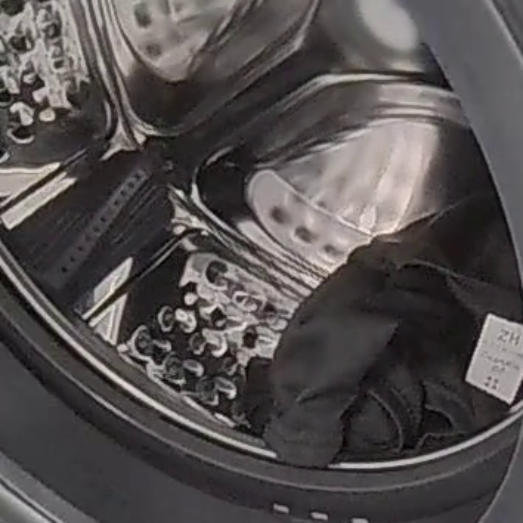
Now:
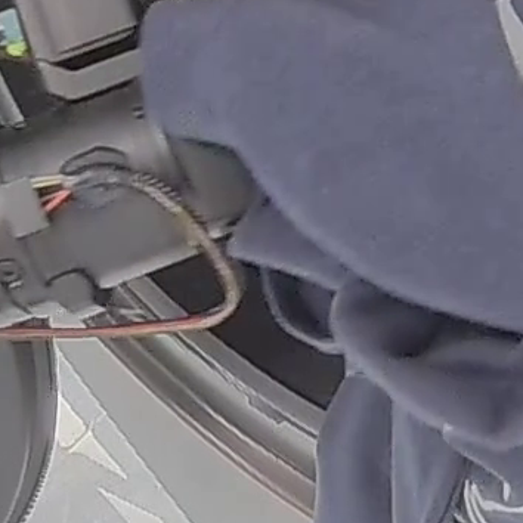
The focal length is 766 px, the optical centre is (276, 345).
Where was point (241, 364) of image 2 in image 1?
[65, 508]
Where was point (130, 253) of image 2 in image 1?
moved
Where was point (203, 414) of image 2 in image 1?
out of view
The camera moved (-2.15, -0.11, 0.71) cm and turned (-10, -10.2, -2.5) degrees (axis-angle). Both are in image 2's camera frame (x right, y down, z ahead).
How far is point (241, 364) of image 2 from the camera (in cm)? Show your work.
In image 1: (65, 508)
Lens distortion: too large to triangulate
Estimated depth ~ 35.0 cm
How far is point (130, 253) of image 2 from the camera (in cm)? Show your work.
In image 1: it moved, so can't triangulate
Estimated depth ~ 20.5 cm
